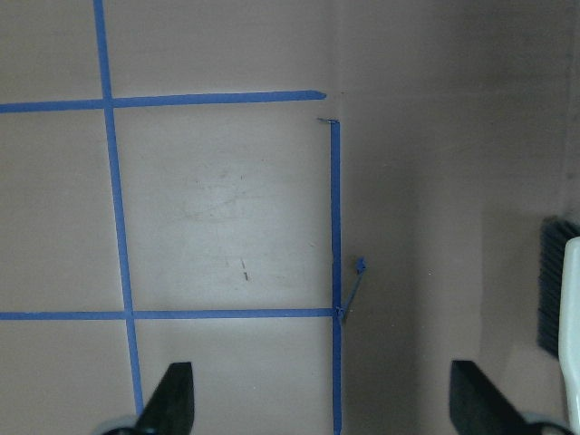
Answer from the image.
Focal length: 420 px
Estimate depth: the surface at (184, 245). It's about 47.1 centimeters away.
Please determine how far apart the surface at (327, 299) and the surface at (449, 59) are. Approximately 28.4 centimeters.
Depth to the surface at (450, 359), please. The surface at (450, 359) sits about 48.1 centimeters away.
